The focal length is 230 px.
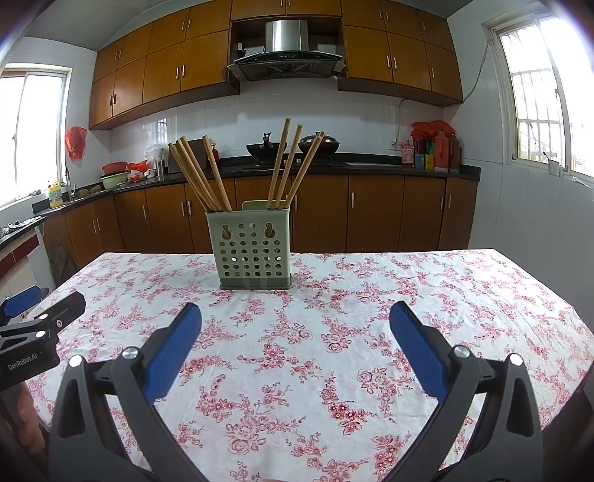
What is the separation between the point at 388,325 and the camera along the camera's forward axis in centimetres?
28.9

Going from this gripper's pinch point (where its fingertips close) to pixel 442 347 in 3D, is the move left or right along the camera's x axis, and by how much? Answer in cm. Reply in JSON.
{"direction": "right", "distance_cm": 5.6}

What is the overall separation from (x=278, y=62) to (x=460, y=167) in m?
1.765

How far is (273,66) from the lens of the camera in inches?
53.96

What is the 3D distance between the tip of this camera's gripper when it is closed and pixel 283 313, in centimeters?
21.1

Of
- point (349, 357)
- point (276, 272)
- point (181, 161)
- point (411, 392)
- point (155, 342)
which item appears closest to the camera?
point (155, 342)

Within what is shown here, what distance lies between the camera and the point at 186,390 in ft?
0.621

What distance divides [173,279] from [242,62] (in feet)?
5.287

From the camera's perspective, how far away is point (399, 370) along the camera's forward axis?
0.213m

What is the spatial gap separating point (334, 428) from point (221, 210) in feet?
1.048

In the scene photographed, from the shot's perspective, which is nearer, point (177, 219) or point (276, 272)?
point (276, 272)

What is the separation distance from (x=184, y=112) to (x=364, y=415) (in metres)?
2.405

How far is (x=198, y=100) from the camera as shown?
168.2cm

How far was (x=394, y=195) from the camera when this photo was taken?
4.821ft

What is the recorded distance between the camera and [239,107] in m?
1.751

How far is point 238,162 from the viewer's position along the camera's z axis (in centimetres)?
190.7

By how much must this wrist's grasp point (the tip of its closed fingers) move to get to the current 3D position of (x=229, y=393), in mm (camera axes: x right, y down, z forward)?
(-71, 123, 66)

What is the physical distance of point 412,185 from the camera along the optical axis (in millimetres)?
1440

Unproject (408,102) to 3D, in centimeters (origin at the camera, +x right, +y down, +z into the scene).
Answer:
(108.7, -134.3, 169.7)

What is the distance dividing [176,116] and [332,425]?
95.72 inches

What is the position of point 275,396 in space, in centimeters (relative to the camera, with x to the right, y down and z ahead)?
(-2.1, 15.9, 19.4)

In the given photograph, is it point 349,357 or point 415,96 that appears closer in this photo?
point 349,357

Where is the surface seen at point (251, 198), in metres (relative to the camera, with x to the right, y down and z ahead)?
(-0.295, -0.287, 1.483)

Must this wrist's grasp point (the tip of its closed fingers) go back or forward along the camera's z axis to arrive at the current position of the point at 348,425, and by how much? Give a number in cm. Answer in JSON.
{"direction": "forward", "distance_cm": 2.9}

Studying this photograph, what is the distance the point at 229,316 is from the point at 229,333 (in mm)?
37

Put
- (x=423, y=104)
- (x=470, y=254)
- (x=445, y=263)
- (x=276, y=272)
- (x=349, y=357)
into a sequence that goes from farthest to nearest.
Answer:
1. (x=423, y=104)
2. (x=470, y=254)
3. (x=445, y=263)
4. (x=276, y=272)
5. (x=349, y=357)

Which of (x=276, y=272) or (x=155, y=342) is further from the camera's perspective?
(x=276, y=272)
